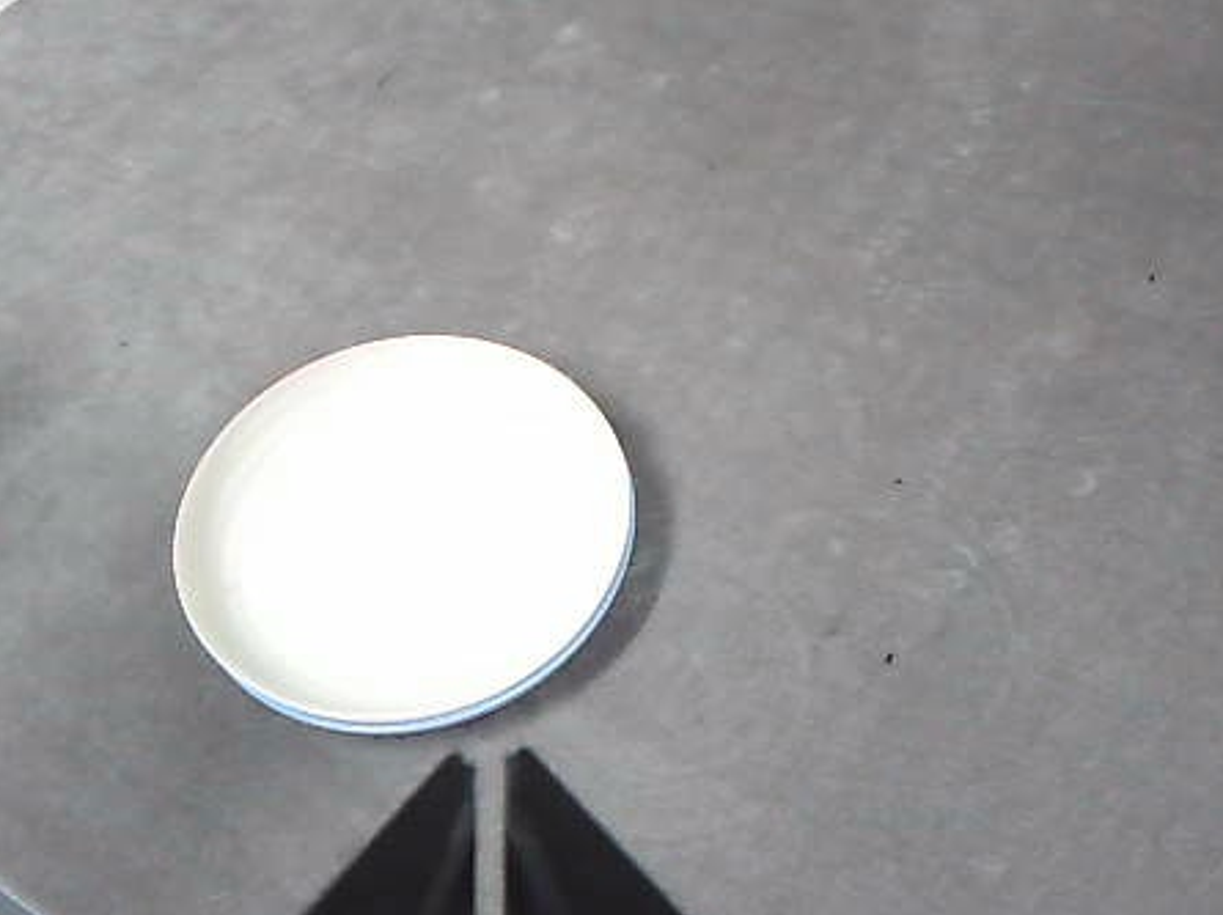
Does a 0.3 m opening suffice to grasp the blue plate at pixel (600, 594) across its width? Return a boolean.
true

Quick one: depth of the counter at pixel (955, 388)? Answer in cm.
55.6 cm

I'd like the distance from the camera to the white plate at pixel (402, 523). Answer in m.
0.560 m

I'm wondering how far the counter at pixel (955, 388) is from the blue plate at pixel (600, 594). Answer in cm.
19.0 cm

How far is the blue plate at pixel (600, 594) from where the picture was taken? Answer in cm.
51.2 cm

